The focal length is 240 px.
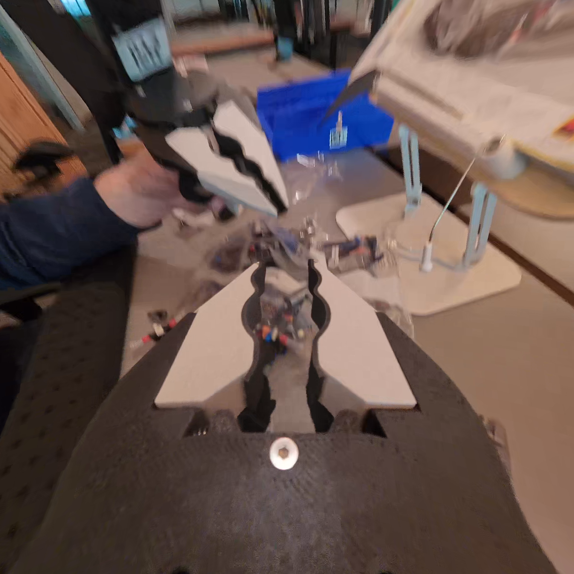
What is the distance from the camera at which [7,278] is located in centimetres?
33.6

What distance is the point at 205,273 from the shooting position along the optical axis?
0.29m

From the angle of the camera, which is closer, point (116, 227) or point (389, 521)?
point (389, 521)

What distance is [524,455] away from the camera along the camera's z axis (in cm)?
19.4

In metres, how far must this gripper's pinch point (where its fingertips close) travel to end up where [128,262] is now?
0.32

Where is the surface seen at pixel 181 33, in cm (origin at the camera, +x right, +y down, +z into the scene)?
(-81.3, -196.2, 186.3)

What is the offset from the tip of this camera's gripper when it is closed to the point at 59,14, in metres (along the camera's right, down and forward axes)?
(-1.052, -1.246, 0.963)

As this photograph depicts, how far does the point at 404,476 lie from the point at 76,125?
16.485ft

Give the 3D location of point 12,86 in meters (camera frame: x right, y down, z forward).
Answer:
(-0.582, -0.425, 0.510)

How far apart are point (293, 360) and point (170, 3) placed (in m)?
6.53

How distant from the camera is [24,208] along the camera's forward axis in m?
0.31

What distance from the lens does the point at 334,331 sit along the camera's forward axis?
0.09 meters

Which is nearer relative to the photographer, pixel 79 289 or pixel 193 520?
pixel 193 520

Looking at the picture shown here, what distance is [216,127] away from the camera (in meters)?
0.19

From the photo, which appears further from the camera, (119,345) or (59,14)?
(59,14)

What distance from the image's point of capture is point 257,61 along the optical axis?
1242 millimetres

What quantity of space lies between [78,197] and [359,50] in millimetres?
4839

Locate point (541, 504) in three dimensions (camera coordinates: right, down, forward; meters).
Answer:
(0.187, 0.159, 0.177)

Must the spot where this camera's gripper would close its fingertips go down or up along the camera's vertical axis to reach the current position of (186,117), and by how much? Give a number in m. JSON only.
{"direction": "up", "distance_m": 0.119}

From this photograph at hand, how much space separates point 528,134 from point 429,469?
0.20 m

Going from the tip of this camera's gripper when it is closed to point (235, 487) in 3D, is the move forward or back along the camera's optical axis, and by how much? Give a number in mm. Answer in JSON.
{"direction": "back", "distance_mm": 108}

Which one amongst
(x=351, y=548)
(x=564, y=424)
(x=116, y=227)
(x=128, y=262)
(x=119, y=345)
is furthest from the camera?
(x=128, y=262)

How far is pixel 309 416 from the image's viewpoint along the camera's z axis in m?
0.23

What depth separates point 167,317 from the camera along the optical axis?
312mm

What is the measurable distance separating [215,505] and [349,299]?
7.9 centimetres

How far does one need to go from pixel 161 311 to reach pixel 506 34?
40.6 cm

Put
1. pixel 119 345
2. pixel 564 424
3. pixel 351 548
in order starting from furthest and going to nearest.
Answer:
pixel 119 345 → pixel 564 424 → pixel 351 548
